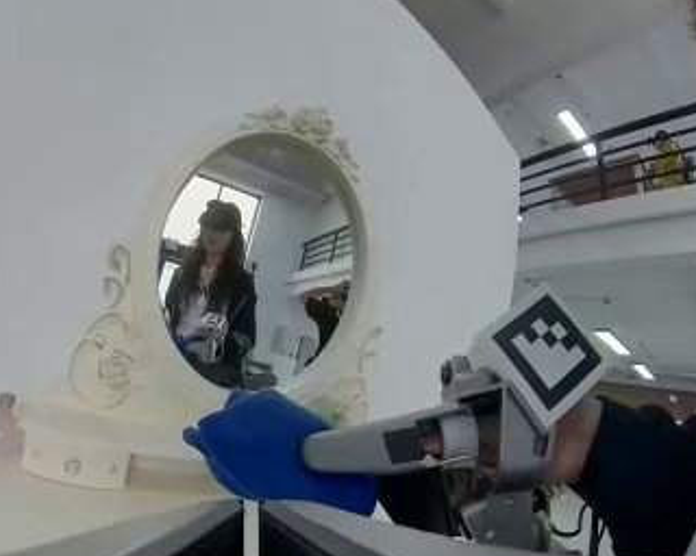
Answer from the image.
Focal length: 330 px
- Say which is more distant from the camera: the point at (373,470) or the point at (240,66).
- The point at (240,66).
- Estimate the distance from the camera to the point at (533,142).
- 430.2 cm.
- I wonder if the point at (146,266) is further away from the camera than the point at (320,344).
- No.
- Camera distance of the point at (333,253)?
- 81.4 cm.
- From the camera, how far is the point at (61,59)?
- 48.0 cm.
